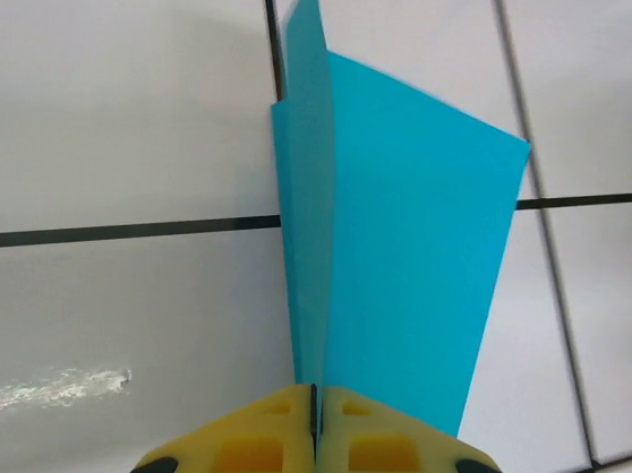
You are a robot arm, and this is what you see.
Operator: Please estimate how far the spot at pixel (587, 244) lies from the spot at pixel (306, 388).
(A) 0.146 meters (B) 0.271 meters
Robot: A
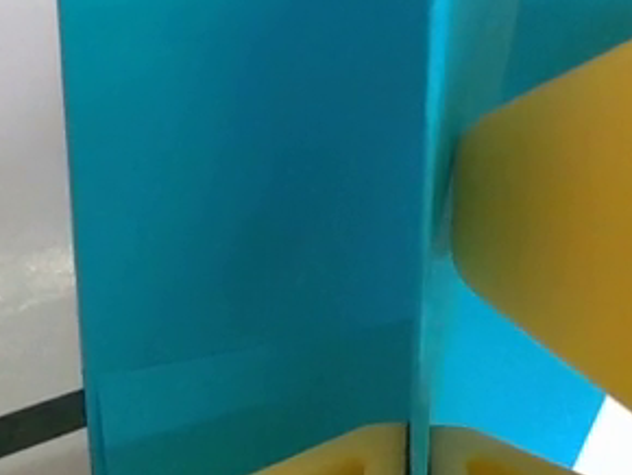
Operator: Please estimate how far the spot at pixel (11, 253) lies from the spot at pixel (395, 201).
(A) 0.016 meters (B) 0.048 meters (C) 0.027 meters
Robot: B
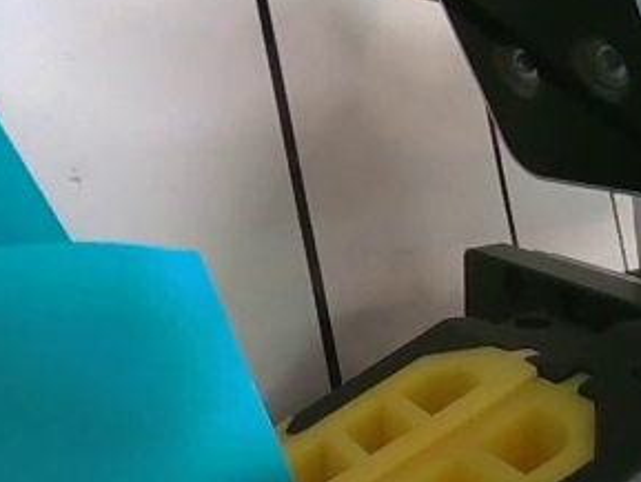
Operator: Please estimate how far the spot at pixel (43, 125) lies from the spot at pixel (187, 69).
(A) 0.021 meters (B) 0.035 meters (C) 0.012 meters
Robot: B
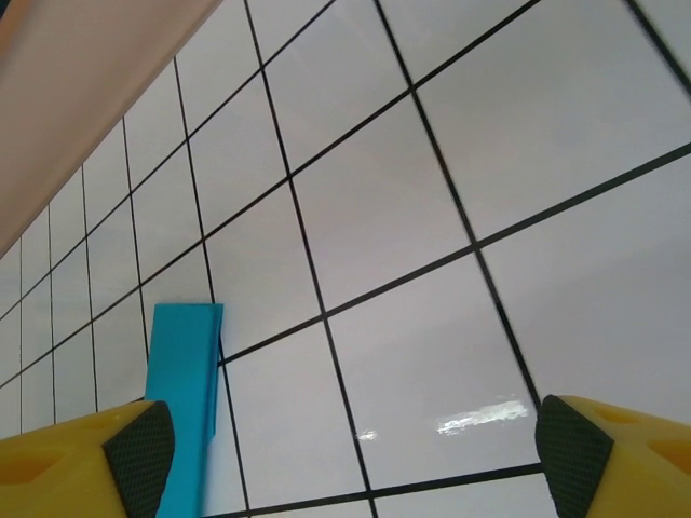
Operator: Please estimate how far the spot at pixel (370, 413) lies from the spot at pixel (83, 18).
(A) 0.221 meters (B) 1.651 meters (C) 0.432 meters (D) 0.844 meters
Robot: C
